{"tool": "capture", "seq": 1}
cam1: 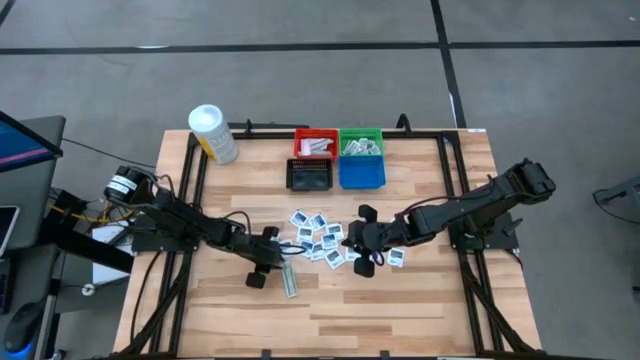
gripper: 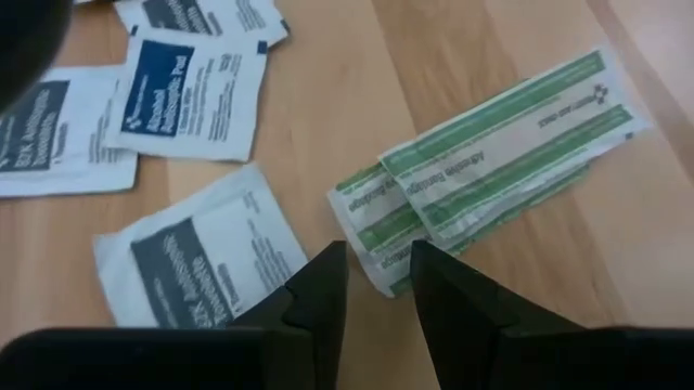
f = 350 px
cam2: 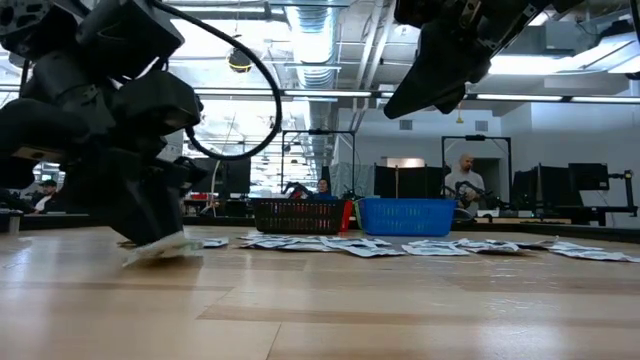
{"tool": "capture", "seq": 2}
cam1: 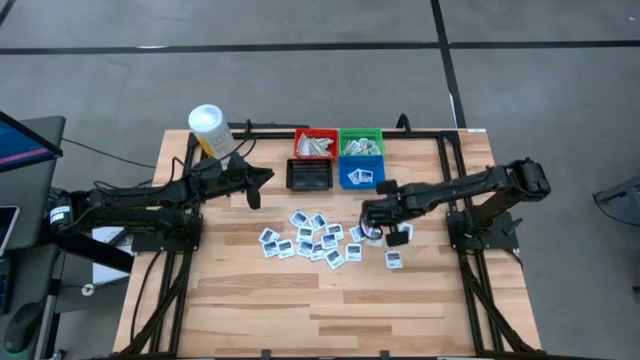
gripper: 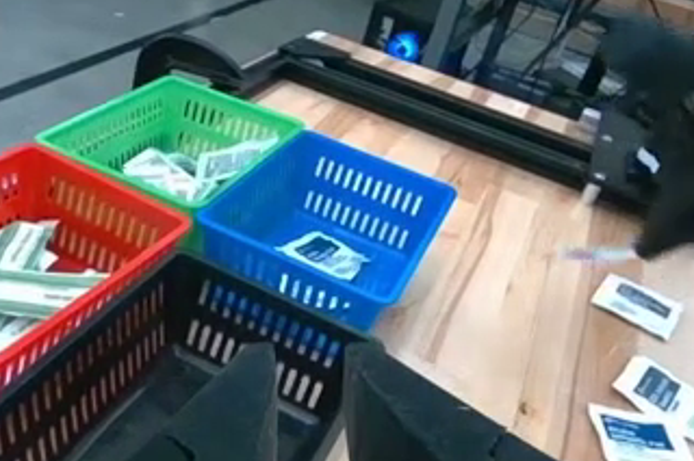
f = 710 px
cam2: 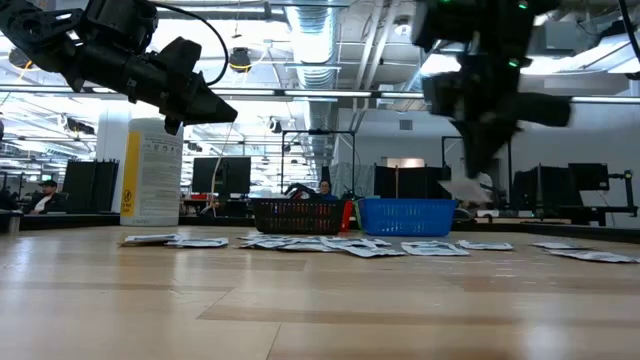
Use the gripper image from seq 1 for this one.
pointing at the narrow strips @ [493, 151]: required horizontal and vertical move To aim the arm at the narrow strips @ [493, 151], jog it 1.3 inches to the right and 1.3 inches up.
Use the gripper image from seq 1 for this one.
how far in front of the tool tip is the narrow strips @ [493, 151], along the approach Moving straight along its axis, the tool tip reaches the level of the narrow strips @ [493, 151] after 0.4 inches.
